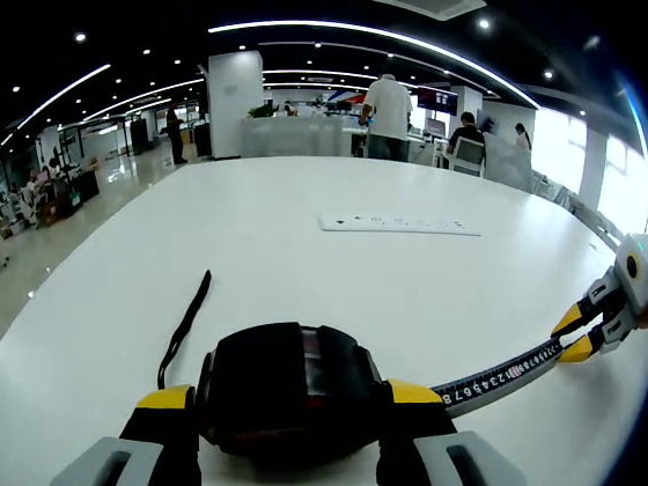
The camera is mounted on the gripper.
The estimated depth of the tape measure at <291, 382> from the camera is 6.9 centimetres.
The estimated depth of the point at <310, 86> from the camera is 546.5 centimetres.
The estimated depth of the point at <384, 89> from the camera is 237.3 centimetres.
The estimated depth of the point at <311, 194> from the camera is 47.4 centimetres.
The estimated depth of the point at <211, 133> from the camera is 435.2 centimetres.
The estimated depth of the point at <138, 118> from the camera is 413.0 centimetres.
